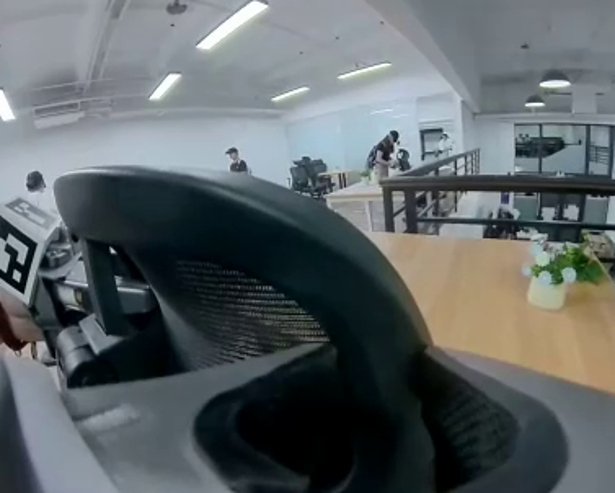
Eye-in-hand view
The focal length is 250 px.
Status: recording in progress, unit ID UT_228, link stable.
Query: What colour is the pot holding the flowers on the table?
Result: The pot is a pale cream or off-white colour.
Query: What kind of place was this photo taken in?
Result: An open indoor office or workspace
Query: how far between the black railing at (575, 188) and the spot at (558, 275)
Reply in plain English.
Result: Straight line: 0.792 meters.
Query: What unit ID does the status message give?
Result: UT_228
Query: Find which of point (322, 12) and the spot at (558, 275) lies farther from the camera. Reply in plain English.
Result: It would be point (322, 12).
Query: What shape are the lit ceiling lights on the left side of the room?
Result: They are long, straight and narrow, like bars.
Query: What's the distance to the black railing at (575, 188) from the camera position? Reply in plain English.
Result: I'd estimate 0.694 meters.
